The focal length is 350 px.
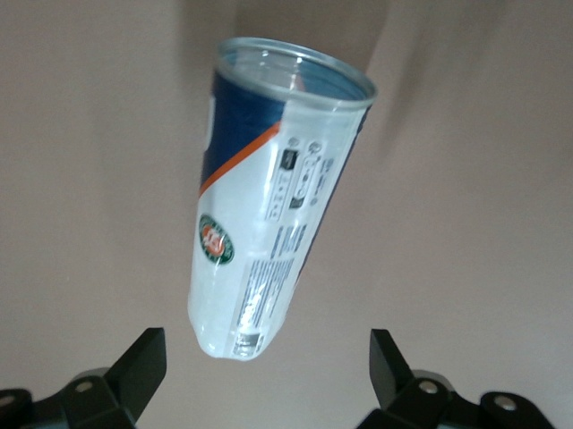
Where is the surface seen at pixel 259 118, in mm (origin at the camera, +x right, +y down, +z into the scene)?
(-12, -38, 132)

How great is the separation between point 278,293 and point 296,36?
0.467 feet

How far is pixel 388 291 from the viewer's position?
0.304 meters

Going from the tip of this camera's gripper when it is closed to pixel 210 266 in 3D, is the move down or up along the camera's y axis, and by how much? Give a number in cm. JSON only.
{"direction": "up", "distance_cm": 3.5}

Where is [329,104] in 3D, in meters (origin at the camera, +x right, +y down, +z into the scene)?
(0.015, -0.043, 0.130)

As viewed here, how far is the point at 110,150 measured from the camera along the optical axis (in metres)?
0.225

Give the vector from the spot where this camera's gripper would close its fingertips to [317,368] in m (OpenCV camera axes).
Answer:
(0.042, 0.108, 0.226)

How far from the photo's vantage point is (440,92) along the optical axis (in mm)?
197

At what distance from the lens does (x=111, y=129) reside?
0.708ft

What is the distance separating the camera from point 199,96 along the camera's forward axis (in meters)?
0.201

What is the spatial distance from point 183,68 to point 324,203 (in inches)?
4.31

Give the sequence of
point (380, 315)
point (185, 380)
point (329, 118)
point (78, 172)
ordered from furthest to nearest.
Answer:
point (185, 380) → point (380, 315) → point (78, 172) → point (329, 118)

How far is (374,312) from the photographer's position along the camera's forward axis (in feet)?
1.060

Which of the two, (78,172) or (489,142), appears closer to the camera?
(489,142)

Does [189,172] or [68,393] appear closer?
[68,393]

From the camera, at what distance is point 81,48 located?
0.187 m

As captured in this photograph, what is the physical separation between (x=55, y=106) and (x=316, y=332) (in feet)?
0.933

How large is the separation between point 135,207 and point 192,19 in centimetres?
13.7

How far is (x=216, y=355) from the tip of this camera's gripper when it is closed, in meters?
0.102

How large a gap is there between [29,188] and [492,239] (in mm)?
344

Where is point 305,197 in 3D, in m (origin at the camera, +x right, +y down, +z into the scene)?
(0.007, -0.009, 0.159)

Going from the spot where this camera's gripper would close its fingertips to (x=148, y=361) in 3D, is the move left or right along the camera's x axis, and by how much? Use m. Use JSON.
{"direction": "left", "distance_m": 0.044}

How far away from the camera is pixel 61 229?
0.269 meters

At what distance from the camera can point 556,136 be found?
8.32 inches

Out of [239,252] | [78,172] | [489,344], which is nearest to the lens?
[239,252]

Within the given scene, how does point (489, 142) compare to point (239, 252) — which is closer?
point (239, 252)

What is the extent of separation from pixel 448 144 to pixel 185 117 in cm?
16.4
